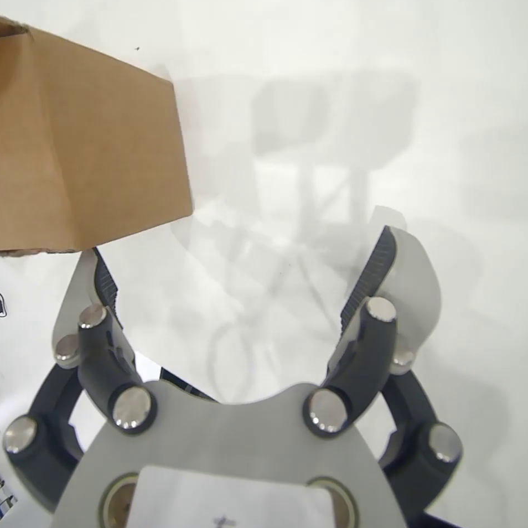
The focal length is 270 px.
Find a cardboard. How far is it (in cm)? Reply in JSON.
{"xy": [61, 146], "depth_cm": 8.9}
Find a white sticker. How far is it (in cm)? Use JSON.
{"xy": [170, 502], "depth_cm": 4.4}
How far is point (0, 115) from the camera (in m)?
0.09
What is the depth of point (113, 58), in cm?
11.0
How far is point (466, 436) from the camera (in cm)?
12.7
